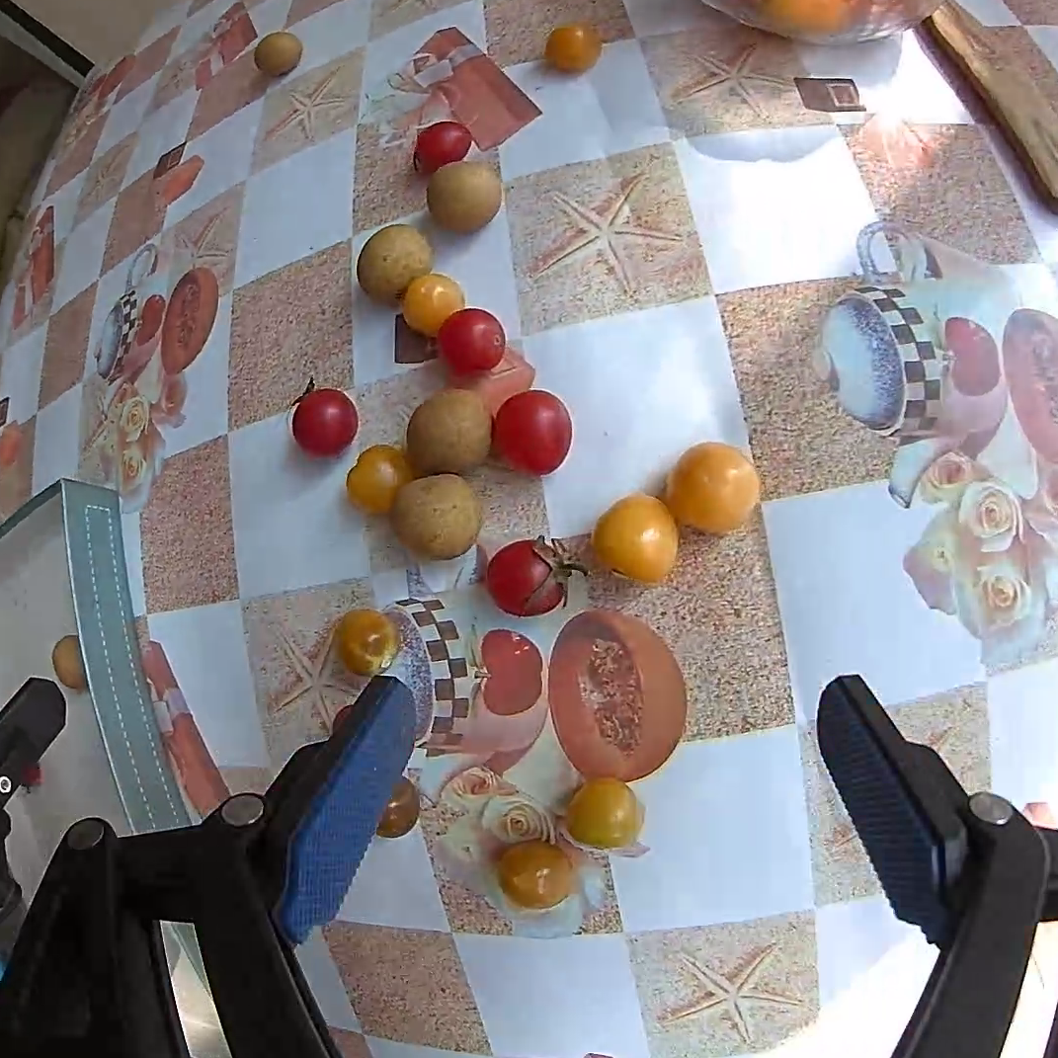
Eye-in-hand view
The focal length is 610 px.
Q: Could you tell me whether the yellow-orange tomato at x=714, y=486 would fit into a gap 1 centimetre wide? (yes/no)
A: No.
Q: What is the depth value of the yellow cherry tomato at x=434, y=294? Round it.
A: About 17 centimetres.
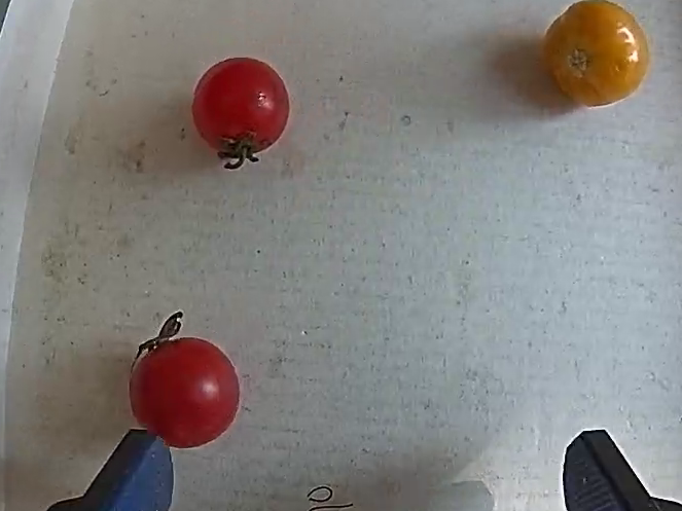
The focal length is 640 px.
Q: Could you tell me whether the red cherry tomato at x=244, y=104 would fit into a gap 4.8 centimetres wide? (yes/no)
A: Yes.
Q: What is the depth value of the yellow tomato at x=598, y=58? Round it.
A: About 13 centimetres.
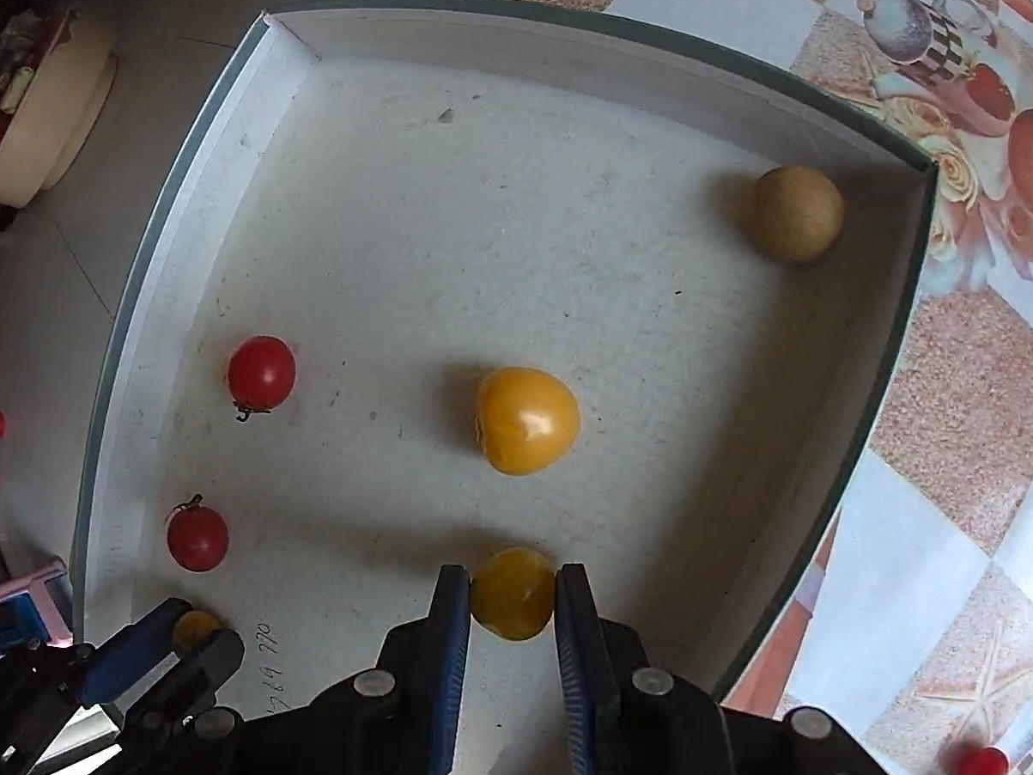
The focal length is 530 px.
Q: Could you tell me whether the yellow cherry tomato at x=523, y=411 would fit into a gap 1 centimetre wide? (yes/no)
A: No.
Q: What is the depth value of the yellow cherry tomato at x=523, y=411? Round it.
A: About 11 centimetres.
